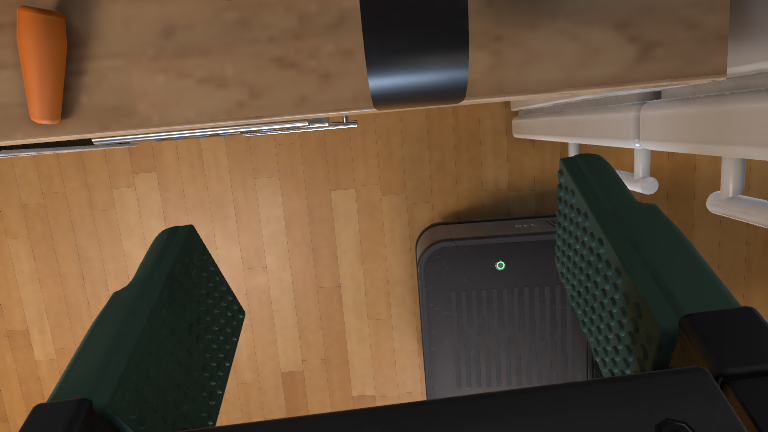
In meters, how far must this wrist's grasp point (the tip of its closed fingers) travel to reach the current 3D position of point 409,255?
1.132

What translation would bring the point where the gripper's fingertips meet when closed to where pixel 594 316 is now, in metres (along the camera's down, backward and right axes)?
(0.015, 0.025, 0.048)

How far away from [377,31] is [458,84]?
3.5 cm

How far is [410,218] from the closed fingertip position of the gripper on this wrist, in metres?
1.110

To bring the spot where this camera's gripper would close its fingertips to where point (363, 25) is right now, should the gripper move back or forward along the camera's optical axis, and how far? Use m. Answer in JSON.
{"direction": "forward", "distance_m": 0.028}

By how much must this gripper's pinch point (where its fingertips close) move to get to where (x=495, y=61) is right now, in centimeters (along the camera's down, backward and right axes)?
(-10.4, -16.1, 7.0)

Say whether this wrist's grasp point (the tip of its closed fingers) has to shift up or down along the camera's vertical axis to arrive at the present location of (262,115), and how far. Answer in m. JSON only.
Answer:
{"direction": "up", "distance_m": 0.074}

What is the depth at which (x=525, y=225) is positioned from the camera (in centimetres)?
106.5

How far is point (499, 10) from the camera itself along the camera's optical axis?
286 mm

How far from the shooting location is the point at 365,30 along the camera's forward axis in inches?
6.30

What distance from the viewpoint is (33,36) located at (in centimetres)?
28.0

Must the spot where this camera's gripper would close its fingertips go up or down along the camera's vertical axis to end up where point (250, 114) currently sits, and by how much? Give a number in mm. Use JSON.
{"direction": "up", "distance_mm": 74}

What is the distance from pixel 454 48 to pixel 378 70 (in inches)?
1.08

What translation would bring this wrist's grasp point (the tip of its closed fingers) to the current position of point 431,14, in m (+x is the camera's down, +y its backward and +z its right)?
(-0.076, -0.026, 0.016)

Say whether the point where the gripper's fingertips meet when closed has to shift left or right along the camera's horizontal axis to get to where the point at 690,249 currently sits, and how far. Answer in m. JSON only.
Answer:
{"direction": "right", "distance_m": 0.055}

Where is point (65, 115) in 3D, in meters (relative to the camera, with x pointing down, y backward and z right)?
(-0.067, -0.313, -0.213)

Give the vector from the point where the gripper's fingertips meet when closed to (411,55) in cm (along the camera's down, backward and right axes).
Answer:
(-6.4, -3.2, 1.0)

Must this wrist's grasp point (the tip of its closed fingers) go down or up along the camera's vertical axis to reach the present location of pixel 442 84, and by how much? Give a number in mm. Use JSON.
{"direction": "up", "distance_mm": 56}

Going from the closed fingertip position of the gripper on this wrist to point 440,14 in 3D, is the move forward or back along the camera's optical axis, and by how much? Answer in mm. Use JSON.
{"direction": "forward", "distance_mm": 26}

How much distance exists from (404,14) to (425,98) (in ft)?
0.110
